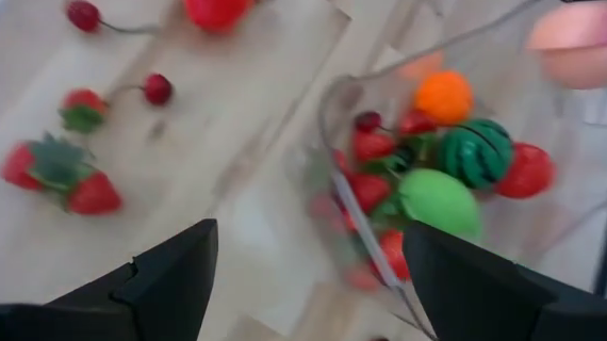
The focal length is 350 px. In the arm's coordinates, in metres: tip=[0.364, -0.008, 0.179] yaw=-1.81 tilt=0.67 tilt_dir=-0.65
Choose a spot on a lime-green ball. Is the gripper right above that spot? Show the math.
Lime-green ball: at (440, 203)
Spot straight below the gripper: (227, 252)
Gap right in the picture ≈ 0.159 m
Gap up in the picture ≈ 0.038 m
Picture right, in the arm's axes = (cos(yaw), sin(yaw)) = (cos(-1.81), sin(-1.81)) = (-0.237, -0.972)
Picture up, in the arm's axes = (-sin(yaw), cos(yaw)) = (0.972, -0.237)
Move = gap right × picture right + gap up × picture up = 0.159 × (-0.237, -0.972) + 0.038 × (0.972, -0.237) = (-0.001, -0.164) m
Goal = tip + move = (0.364, -0.008) + (-0.001, -0.164) = (0.363, -0.172) m
Distance to move = √((-0.001)² + (-0.164)²) = 0.164 m
Lined up (within 0.02 m)? 0.164 ≥ 0.02, so no
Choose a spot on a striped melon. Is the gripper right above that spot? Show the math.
Striped melon: at (474, 152)
Spot straight below the gripper: (227, 252)
Gap right in the picture ≈ 0.188 m
Gap up in the picture ≈ 0.079 m
Picture right, in the arm's axes = (cos(yaw), sin(yaw)) = (cos(-1.81), sin(-1.81)) = (-0.237, -0.972)
Picture up, in the arm's axes = (-sin(yaw), cos(yaw)) = (0.972, -0.237)
Move = gap right × picture right + gap up × picture up = 0.188 × (-0.237, -0.972) + 0.079 × (0.972, -0.237) = (0.032, -0.201) m
Goal = tip + move = (0.364, -0.008) + (0.032, -0.201) = (0.396, -0.209) m
Distance to move = √(0.032² + (-0.201)²) = 0.204 m
Lined up (within 0.02 m)? 0.204 ≥ 0.02, so no
